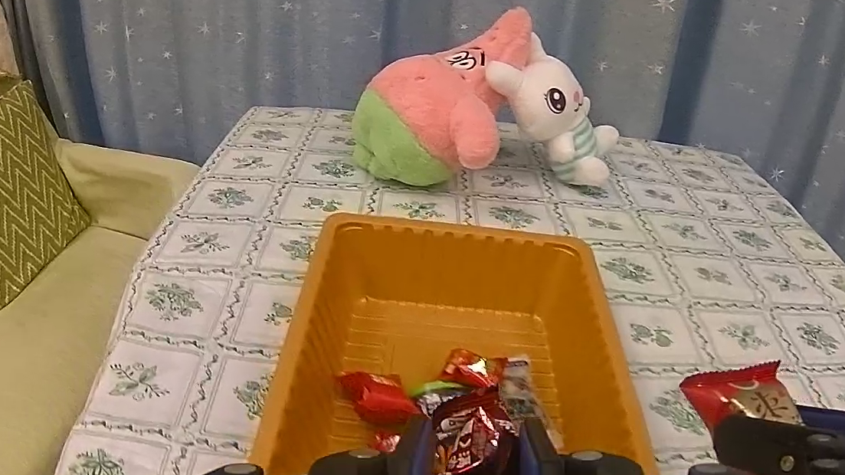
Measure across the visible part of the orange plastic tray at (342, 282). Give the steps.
True size ≈ 21.1 cm
Edge pixels: (283, 346), (620, 344)
Apparent size = √((620 − 283)² + (346 − 344)²) = 337 px
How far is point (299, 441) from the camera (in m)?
0.30
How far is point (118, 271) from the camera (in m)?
0.93
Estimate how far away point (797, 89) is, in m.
0.83
